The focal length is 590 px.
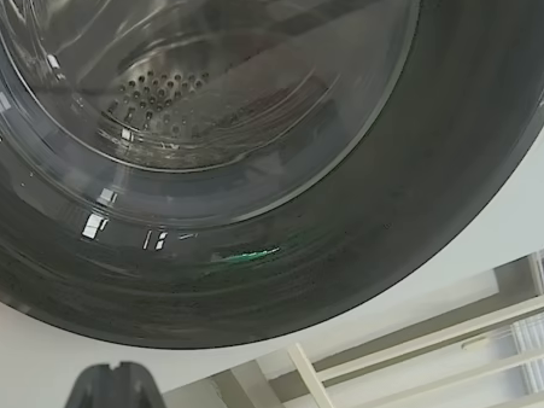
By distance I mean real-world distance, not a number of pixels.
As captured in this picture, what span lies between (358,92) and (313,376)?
156.4 cm

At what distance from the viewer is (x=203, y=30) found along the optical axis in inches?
18.30

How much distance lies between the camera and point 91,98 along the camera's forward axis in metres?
0.47

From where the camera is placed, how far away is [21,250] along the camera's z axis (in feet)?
1.44

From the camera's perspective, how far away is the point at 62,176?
0.47 m

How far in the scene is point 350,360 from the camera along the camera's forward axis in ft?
6.50

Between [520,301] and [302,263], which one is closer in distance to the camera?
[302,263]

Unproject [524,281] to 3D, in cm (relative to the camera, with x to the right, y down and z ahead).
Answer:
(71.0, 23.5, 186.1)

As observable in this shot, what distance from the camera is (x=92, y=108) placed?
47.4 centimetres

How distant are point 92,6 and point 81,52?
0.03m

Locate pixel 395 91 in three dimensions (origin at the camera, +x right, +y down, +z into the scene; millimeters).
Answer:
(80, -73, 445)

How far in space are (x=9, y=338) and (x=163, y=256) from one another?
19.3 cm

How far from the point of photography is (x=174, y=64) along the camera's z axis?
1.554 ft

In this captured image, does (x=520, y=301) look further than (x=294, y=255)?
Yes

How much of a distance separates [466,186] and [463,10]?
110 millimetres

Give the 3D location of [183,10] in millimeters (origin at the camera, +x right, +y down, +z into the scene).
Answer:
(-65, -140, 460)

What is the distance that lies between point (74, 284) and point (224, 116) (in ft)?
0.58

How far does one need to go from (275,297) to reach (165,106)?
0.17 metres

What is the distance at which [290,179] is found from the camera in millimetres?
475

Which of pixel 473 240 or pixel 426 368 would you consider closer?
pixel 473 240

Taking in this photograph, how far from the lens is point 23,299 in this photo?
0.45 m
